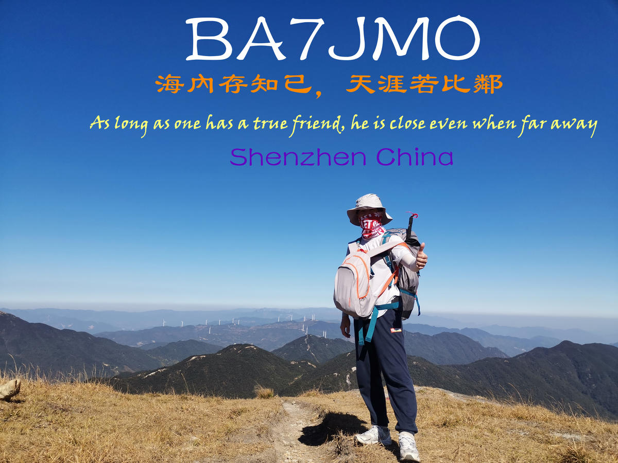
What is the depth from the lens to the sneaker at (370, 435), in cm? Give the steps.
Opposite edges: (354, 438), (391, 440)
Physical span parallel to the image plane: about 25.7 cm
Span in the image = sqrt((391 - 354)^2 + (440 - 438)^2) = 37 px
Focal length: about 460 px
Distance = focal length * physical span / span in the image = 460 * 25.7 / 37 = 319.5 cm
